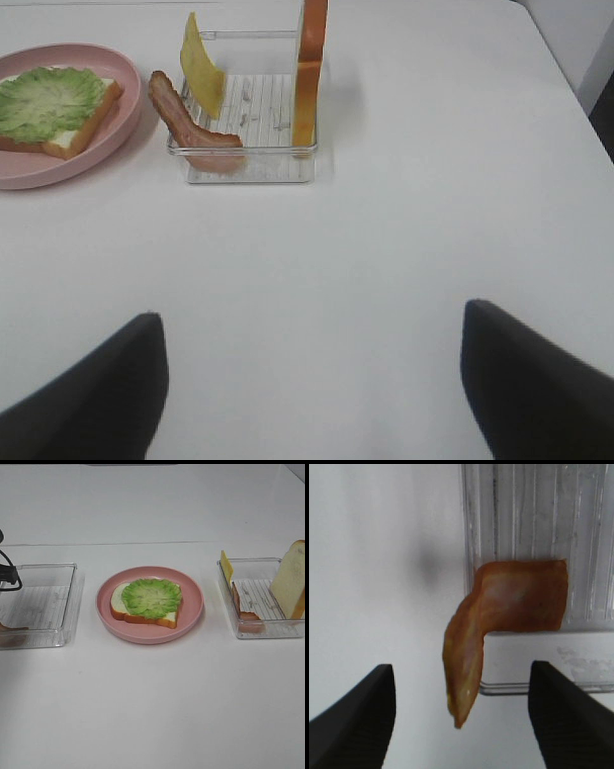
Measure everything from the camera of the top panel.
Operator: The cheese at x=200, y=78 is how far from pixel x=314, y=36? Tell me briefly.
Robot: The cheese at x=200, y=78 lies at a distance from pixel x=314, y=36 of about 154 mm.
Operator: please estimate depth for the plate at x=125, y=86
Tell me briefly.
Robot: The camera sees the plate at x=125, y=86 at a depth of 545 mm.
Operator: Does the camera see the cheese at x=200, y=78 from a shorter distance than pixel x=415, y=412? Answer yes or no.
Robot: No
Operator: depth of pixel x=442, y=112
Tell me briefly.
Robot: The z-distance from the camera to pixel x=442, y=112 is 530 mm.
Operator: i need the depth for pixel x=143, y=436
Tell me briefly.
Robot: The depth of pixel x=143, y=436 is 105 mm.
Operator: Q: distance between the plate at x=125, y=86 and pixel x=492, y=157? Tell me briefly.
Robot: The distance separating the plate at x=125, y=86 and pixel x=492, y=157 is roughly 389 mm.
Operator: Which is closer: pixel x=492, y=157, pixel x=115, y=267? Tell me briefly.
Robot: Comparing pixel x=492, y=157 with pixel x=115, y=267, the nearer to the camera is pixel x=115, y=267.
